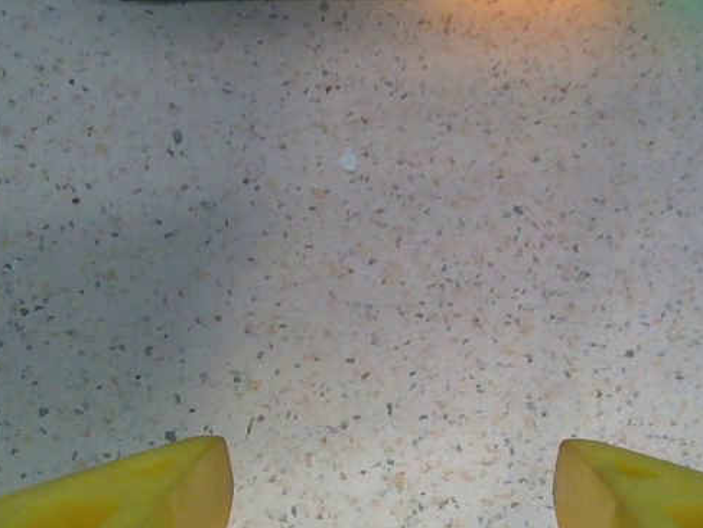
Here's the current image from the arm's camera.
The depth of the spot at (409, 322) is 21 cm.
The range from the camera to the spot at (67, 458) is 18 cm.
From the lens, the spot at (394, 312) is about 21 cm away.
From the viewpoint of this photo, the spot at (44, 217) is 19 cm away.
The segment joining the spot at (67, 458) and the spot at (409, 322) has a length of 12 cm.
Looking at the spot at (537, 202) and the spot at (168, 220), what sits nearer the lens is the spot at (168, 220).
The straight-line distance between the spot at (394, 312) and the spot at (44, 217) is 12 cm.
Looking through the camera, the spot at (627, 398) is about 22 cm away.
